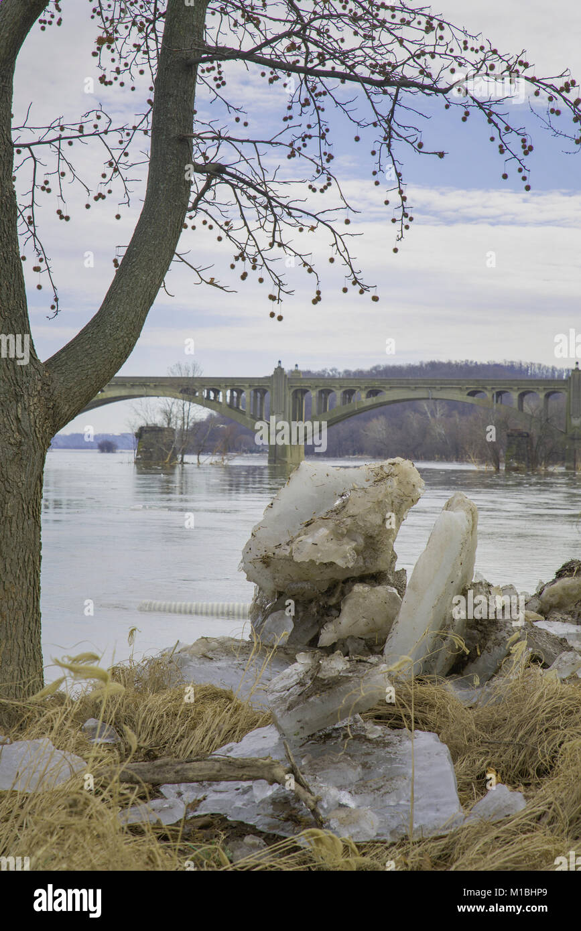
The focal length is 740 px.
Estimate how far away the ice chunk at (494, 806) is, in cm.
287.5
